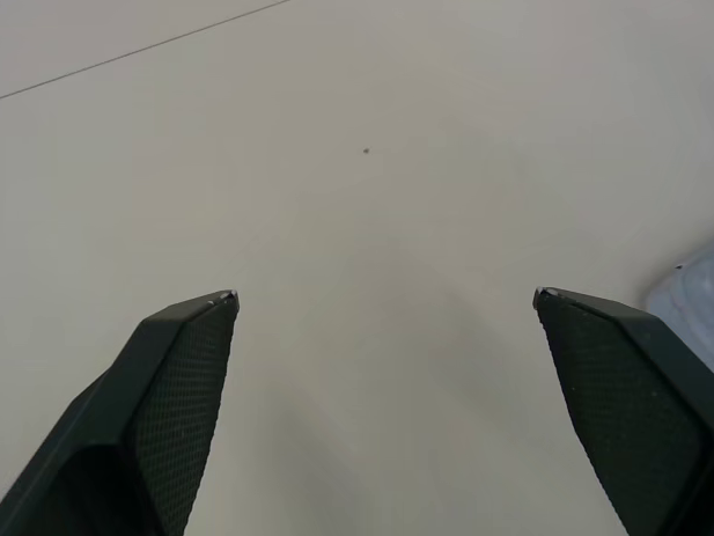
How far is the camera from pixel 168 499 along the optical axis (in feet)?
0.215

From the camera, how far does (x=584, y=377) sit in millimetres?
83

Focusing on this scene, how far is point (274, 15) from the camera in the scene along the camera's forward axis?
25.6 centimetres

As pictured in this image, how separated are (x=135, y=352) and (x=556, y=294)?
0.259 ft

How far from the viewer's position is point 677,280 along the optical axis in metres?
0.207

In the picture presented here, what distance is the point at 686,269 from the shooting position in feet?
0.679

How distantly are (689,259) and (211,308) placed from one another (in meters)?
0.225

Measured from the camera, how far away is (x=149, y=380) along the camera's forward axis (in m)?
0.061

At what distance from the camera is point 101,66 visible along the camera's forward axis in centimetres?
22.7

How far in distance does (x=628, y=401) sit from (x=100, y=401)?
0.248 ft

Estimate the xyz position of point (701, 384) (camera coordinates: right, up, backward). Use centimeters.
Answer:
(4.7, -1.6, -6.2)

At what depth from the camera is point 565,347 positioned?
0.091 m

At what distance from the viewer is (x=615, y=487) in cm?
7.3

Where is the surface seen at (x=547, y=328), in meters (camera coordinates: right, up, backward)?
(0.041, -0.013, -0.099)

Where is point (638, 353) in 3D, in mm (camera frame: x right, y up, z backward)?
(41, -13, -67)

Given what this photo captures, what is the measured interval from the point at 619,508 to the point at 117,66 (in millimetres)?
265
